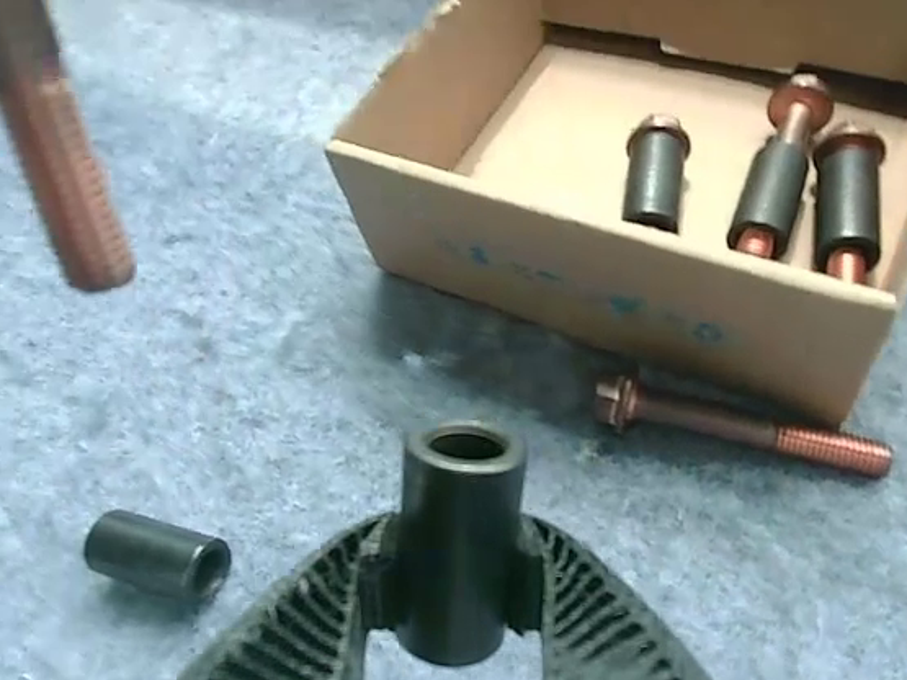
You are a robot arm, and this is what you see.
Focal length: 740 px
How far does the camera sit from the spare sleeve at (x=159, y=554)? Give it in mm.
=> roughly 191 millimeters
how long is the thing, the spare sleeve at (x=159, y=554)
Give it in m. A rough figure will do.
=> roughly 0.04 meters
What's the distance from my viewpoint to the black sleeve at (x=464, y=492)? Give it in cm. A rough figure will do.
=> roughly 10 centimeters
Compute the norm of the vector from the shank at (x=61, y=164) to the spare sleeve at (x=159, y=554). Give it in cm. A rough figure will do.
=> roughly 13 centimeters
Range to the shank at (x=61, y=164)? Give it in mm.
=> roughly 91 millimeters
